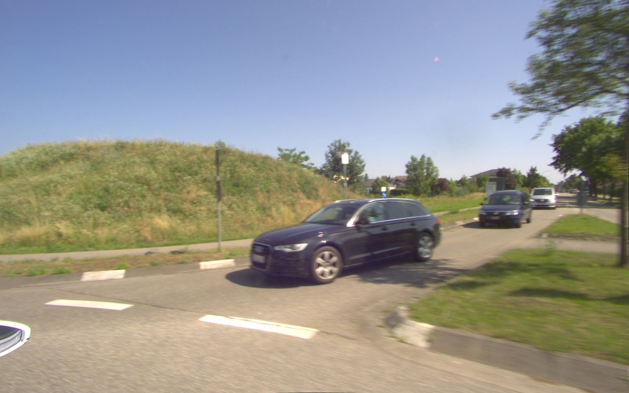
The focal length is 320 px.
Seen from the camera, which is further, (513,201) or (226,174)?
(226,174)

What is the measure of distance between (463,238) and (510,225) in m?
5.67

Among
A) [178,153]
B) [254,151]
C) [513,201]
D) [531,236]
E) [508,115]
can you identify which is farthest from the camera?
[254,151]

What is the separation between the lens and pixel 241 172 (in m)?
18.1

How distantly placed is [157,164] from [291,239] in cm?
1413

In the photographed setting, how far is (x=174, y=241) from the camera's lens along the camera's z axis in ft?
38.1

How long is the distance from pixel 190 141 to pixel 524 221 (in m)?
18.2

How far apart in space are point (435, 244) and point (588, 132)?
218 ft

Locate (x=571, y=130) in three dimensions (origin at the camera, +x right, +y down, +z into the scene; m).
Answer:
(51.20, -13.83, 64.16)

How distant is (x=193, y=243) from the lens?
11696 millimetres

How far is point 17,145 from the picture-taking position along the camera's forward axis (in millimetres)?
21886

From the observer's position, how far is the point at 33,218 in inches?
509

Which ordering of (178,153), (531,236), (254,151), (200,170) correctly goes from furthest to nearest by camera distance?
(254,151) → (178,153) → (200,170) → (531,236)

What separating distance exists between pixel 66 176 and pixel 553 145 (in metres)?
79.7

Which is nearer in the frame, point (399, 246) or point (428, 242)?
point (399, 246)

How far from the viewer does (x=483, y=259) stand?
25.1 feet

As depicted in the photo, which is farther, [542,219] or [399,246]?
[542,219]

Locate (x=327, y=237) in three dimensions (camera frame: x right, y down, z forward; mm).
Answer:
(215, 594, 5679)

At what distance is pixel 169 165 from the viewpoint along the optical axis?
17148 mm

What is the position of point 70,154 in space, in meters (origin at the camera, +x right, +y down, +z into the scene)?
(-13.52, -2.54, 17.82)

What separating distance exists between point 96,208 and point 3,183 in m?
6.33

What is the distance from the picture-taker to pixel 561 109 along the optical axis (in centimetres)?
639

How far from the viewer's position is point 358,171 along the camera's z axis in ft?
111
